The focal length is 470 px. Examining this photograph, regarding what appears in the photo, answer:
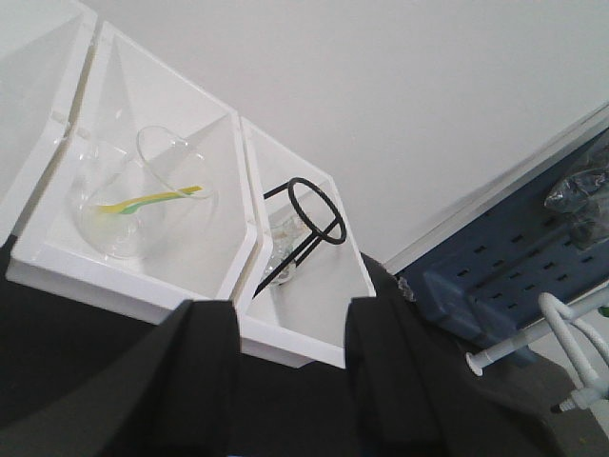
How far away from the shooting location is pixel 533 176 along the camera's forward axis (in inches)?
28.55

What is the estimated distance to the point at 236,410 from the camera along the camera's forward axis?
405 mm

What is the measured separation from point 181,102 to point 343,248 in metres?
0.229

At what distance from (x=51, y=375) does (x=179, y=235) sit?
5.81 inches

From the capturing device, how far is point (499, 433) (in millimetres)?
71

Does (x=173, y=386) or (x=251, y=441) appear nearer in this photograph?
(x=173, y=386)

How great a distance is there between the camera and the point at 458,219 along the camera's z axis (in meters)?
0.786

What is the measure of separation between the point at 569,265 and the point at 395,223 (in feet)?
1.265

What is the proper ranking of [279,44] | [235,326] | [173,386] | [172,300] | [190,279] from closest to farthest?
[173,386] < [235,326] < [172,300] < [190,279] < [279,44]

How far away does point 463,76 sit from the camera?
603 mm

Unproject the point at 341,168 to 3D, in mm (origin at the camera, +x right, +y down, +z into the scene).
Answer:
(77, -67, 676)

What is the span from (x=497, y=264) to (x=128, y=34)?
712 mm

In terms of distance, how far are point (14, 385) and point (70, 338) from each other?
2.00 inches

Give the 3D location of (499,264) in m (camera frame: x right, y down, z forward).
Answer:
(0.385, 0.087, 0.858)

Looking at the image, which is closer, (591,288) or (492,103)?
(492,103)

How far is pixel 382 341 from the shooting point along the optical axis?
97 millimetres

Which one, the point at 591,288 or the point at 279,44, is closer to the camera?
the point at 279,44

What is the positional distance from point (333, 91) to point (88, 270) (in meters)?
0.383

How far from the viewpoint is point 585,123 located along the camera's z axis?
0.688 meters

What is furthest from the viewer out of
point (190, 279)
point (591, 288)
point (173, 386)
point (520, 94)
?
point (591, 288)

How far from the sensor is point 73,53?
1.168 ft

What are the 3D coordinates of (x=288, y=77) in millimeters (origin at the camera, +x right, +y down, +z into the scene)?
(2, -165, 559)

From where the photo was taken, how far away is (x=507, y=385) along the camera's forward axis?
92.2 cm
